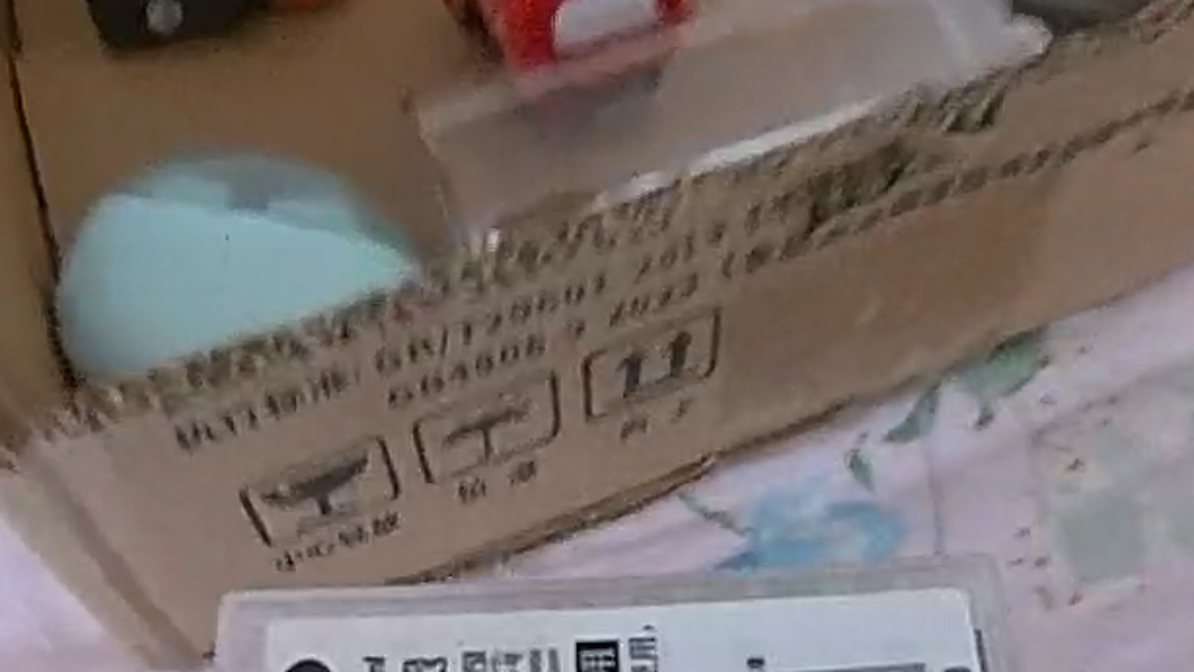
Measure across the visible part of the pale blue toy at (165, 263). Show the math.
True size ≈ 5.1 cm
Endpoints: (57, 299), (362, 199)
Apparent size = √((362 − 57)² + (299 − 199)²) = 321 px
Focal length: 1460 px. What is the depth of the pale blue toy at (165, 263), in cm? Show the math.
Distance from the camera = focal length × true size ÷ apparent size = 1460 × 5.1 ÷ 321 = 23.2 cm
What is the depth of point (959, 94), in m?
0.181
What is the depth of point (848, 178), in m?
0.183
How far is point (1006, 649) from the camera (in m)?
0.150
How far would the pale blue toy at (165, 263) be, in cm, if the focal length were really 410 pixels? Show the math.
Distance from the camera = focal length × true size ÷ apparent size = 410 × 5.1 ÷ 321 = 6.5 cm
